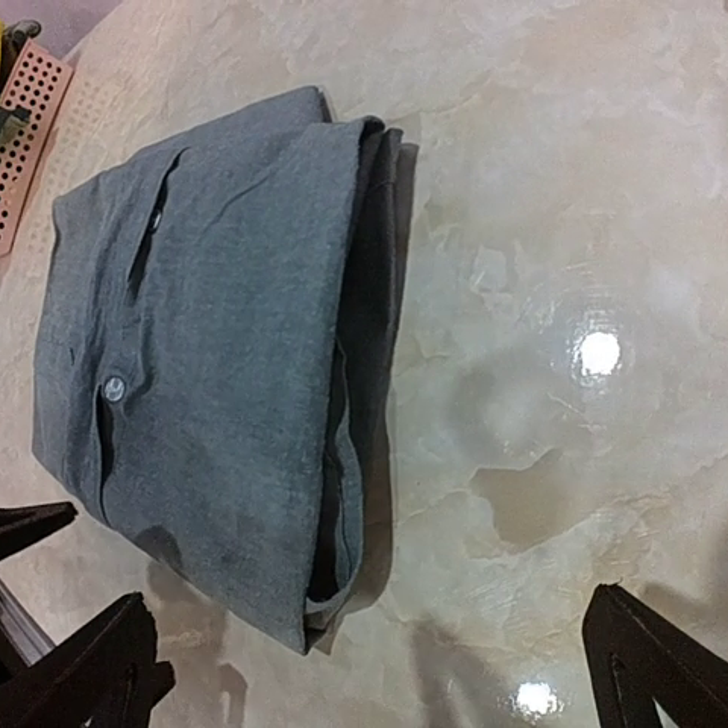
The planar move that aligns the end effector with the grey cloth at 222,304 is six centimetres left and two centimetres up.
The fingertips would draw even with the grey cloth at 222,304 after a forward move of thirteen centimetres.
